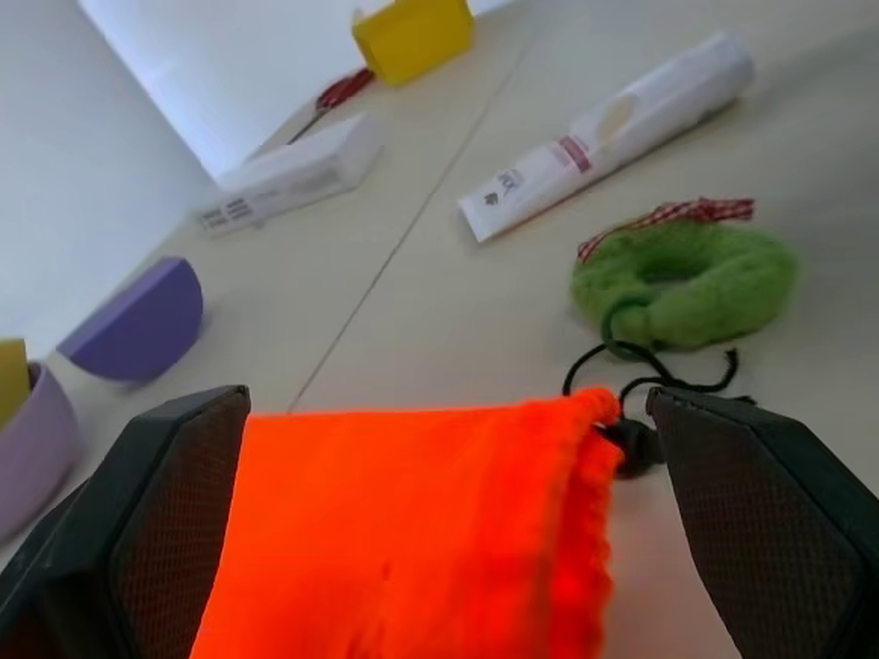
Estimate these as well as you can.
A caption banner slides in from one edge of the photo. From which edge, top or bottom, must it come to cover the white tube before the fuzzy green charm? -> Top
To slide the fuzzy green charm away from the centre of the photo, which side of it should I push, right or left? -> Left
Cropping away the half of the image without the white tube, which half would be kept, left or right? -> Right
